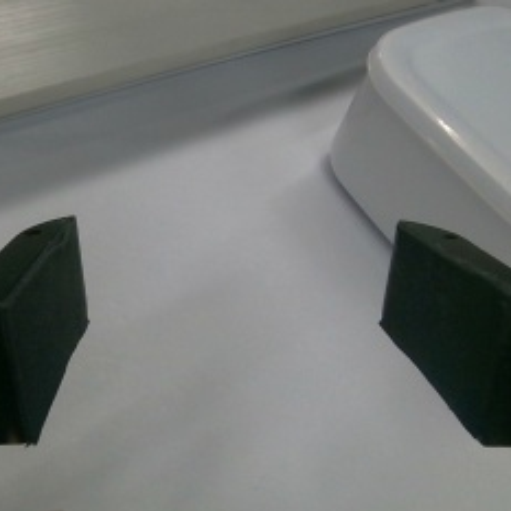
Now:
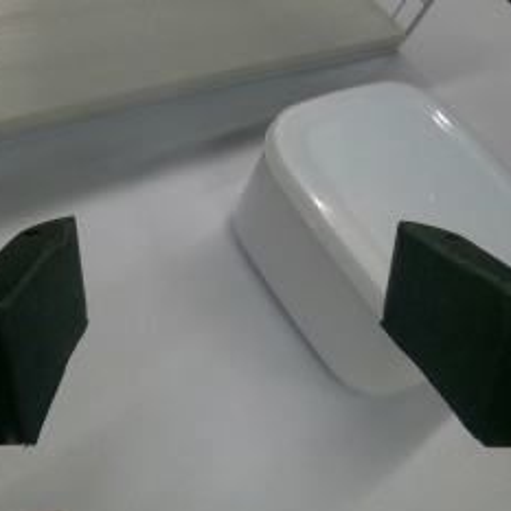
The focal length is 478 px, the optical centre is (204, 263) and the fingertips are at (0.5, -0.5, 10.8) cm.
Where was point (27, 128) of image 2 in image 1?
[120, 84]
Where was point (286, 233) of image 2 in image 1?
[395, 160]
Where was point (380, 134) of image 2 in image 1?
[488, 54]
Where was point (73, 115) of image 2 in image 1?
[162, 69]
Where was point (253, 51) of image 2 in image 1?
[333, 2]
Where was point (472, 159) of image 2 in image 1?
out of view
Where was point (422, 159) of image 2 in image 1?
out of view
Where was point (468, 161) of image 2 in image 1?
out of view
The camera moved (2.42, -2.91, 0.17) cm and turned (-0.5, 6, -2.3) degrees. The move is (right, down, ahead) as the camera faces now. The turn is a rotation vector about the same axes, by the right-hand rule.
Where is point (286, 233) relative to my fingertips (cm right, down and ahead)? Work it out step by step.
In image 1: (395, 160)
Lens distortion: small
With the camera's turn undone = (395, 160) rotated by (0.5, -6, 2.3) degrees = (343, 166)
Disparity in y = 166 - 233 = -67 px
Pixels from centre = 166 - 263 = -97 px
Depth = (focal length * move down - pixels from centre * move ahead) / disparity = (478 * (-2.91) - (-97) * 0.17) / (-67) = (-1390.98 - (-16.49)) / (-67) = -1374.49 / (-67) = 20.5 cm
Right of the camera = (x - centre x) * depth / focal length = (286 - 204) * 20.5 / 478 = 3.5 cm
Down from the camera = (y - centre y) * depth / focal length = (233 - 263) * 20.5 / 478 = -1.3 cm
Offset = (right, down, depth) - fingertips = (3.5, -1.3, 20.5) - (0.5, -0.5, 10.8) = (3.0, -0.8, 9.7) cm
Between the fingers? no
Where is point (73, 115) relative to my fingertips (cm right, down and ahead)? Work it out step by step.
In image 1: (162, 69)
Lens distortion: small
With the camera's turn undone = (162, 69) rotated by (0.5, -6, 2.3) degrees = (119, 59)
Disparity in y = 59 - 115 = -56 px
Pixels from centre = 59 - 263 = -204 px
Depth = (focal length * move down - pixels from centre * move ahead) / disparity = (478 * (-2.91) - (-204) * 0.17) / (-56) = (-1390.98 - (-34.68)) / (-56) = -1356.3 / (-56) = 24.2 cm
Right of the camera = (x - centre x) * depth / focal length = (73 - 204) * 24.2 / 478 = -6.6 cm
Down from the camera = (y - centre y) * depth / focal length = (115 - 263) * 24.2 / 478 = -7.5 cm
Offset = (right, down, depth) - fingertips = (-6.6, -7.5, 24.2) - (0.5, -0.5, 10.8) = (-7.1, -7.0, 13.4) cm
Between the fingers? no
